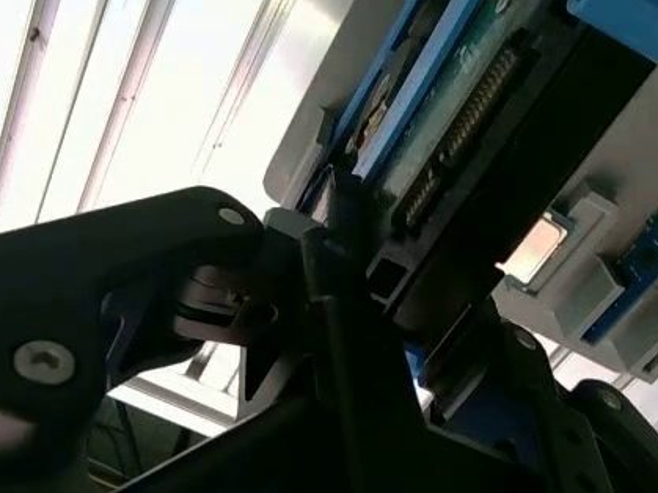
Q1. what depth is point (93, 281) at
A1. Close to 3.3 inches.

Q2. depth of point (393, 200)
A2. Its depth is about 5.1 inches.

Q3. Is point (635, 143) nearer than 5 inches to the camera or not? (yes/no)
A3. no

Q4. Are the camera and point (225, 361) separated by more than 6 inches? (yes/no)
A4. yes

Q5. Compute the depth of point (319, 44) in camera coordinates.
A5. Roughly 9.8 inches from the viewpoint.

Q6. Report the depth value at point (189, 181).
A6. It's 11.2 inches away.

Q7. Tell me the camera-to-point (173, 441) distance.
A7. It's about 56.8 inches away.

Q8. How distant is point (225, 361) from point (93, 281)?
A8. Around 10.2 inches.

